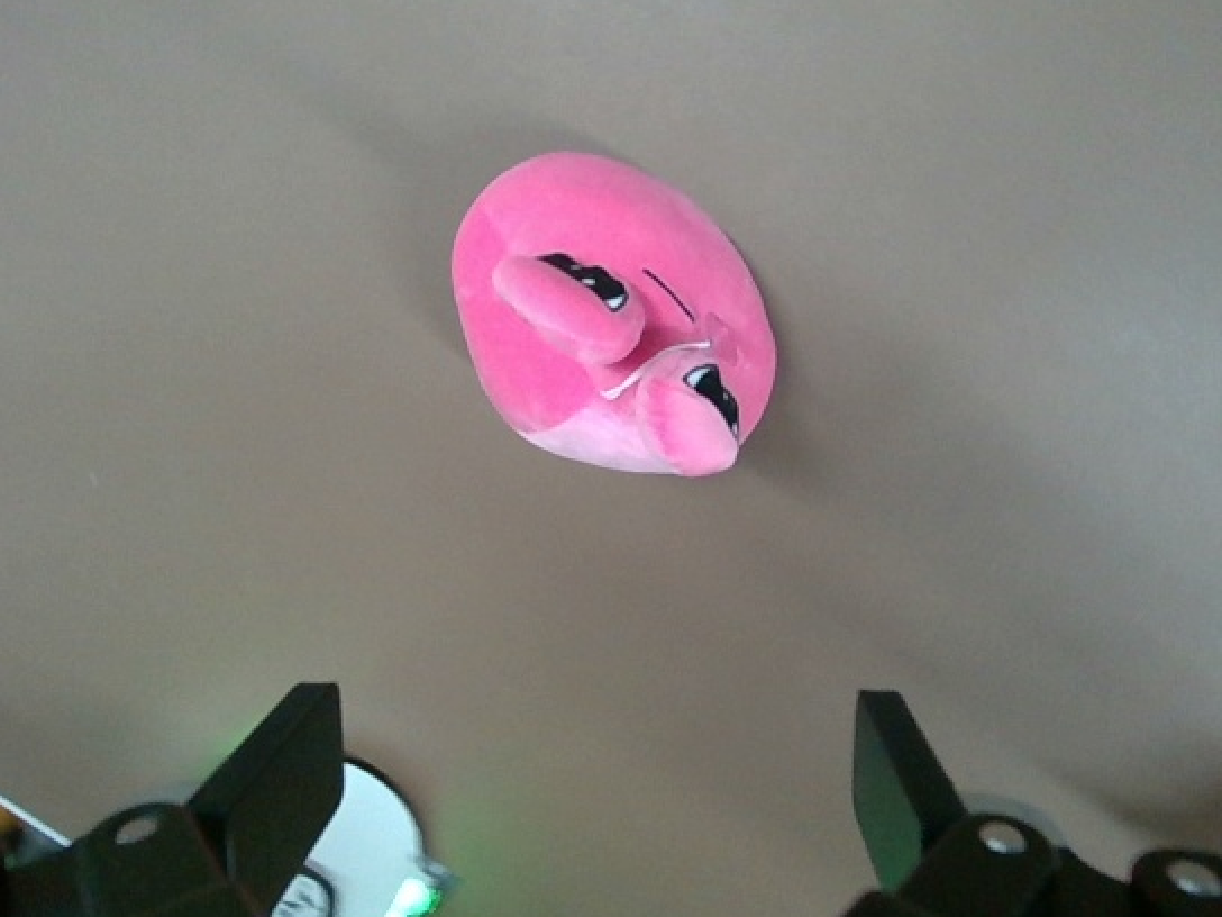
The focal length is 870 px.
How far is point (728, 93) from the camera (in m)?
0.47
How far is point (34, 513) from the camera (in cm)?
61.0
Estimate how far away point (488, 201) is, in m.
0.43
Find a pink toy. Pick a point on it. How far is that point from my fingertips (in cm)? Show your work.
Where the fingertips would meet: pixel (598, 743), depth ~ 16.4 cm
Pink toy: pixel (609, 304), depth ~ 33.8 cm
Ahead = object depth - fingertip depth = 33.8 - 16.4 = 17.4 cm
Right of the fingertips ~ -0.7 cm
Down from the fingertips ~ -10.5 cm
Total distance = sqrt(ahead**2 + right**2 + down**2) = sqrt(17.4**2 + (-0.7)**2 + (-10.5)**2) = 20.3 cm
